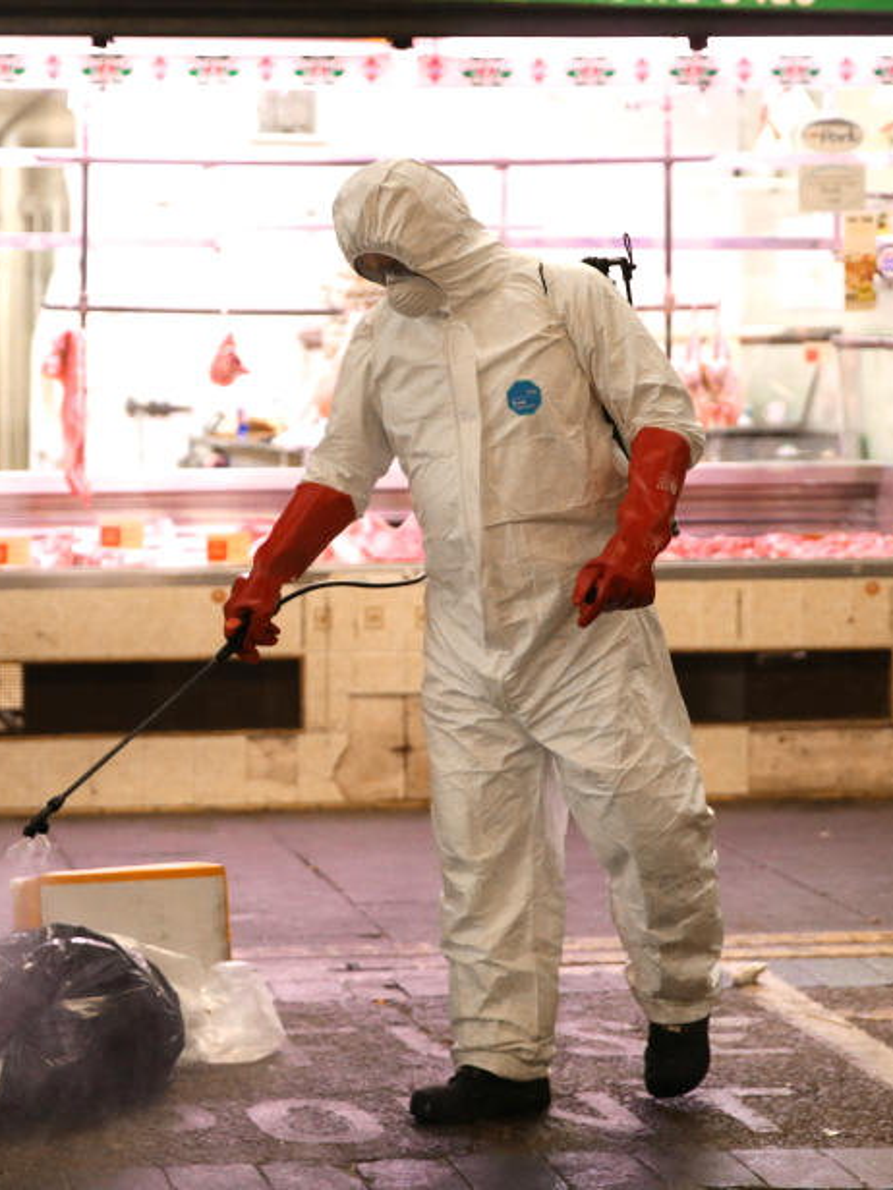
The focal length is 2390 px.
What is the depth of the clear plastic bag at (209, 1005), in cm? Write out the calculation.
Edges: (142, 945), (281, 1049)
True span ≈ 39.4 cm
Span in the image = √((281 - 142)² + (1049 - 945)²) = 174 px
Distance from the camera = focal length · true span / span in the image = 2390 · 39.4 / 174 = 541.2 cm
